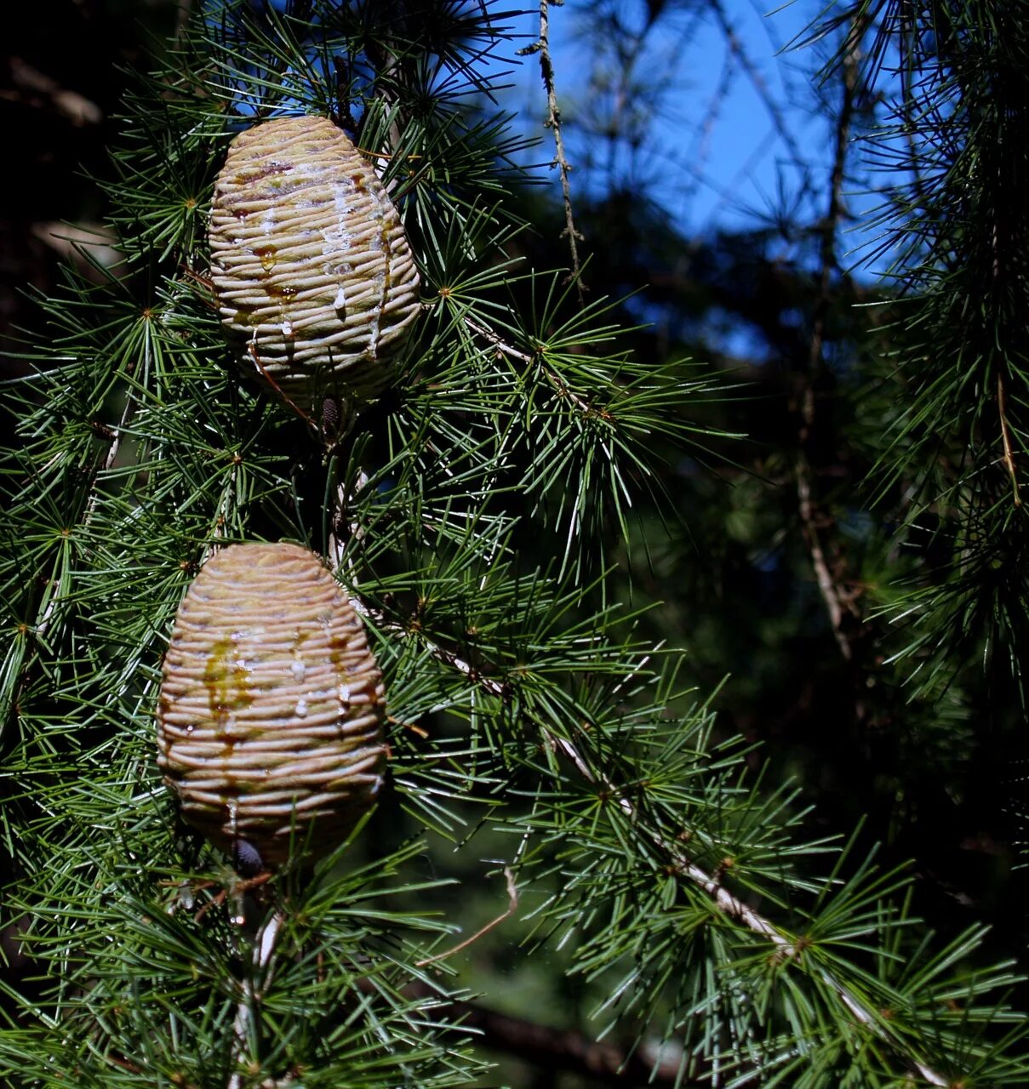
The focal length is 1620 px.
[INFO] the surface at (268, 517) rearward offset from the small immature cone at (270, 704) (centimeters): 7.5
[INFO] the surface at (348, 715) observed depth (centimeters): 42.1
[INFO] the surface at (219, 715) distance from the small immature cone at (270, 704) (centimeters): 1.4
[INFO] 3D dist the surface at (205, 164) to the surface at (268, 517) (centimeters): 12.0
[INFO] lens-to-surface at (205, 164) distance (centimeters): 52.0
[INFO] the surface at (219, 715) z-depth (centimeters): 41.7
